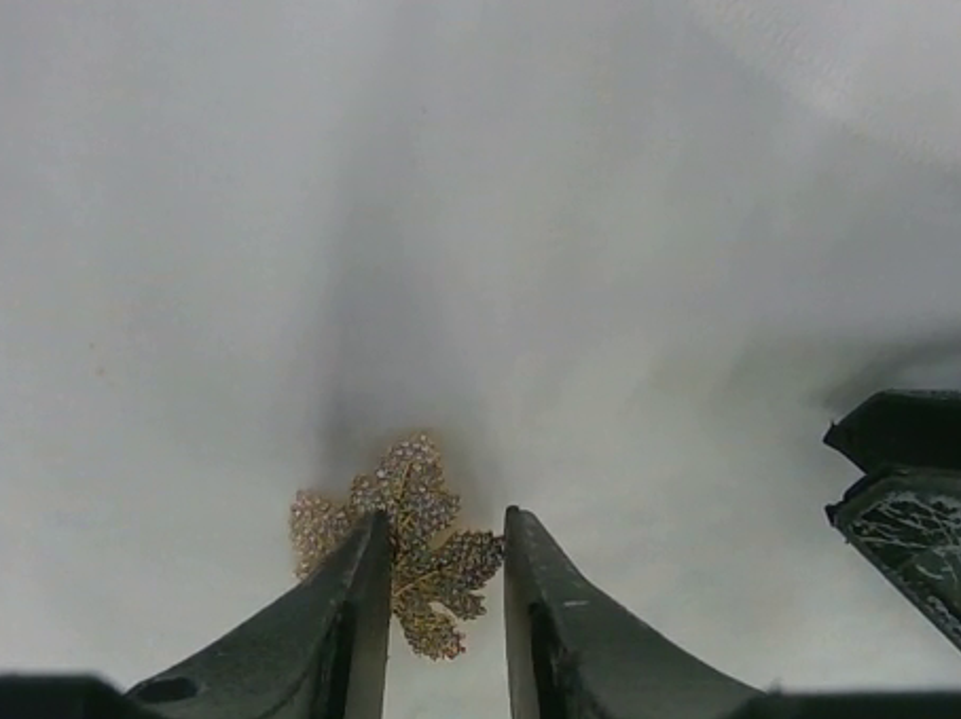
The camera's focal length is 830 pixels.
how far do I still have to push forward to be even with the cloth seen at 164,214
Report lengths in centimeters. Just the number.
3.7
can u tell if the cloth seen at 164,214 is left or right of gripper
left
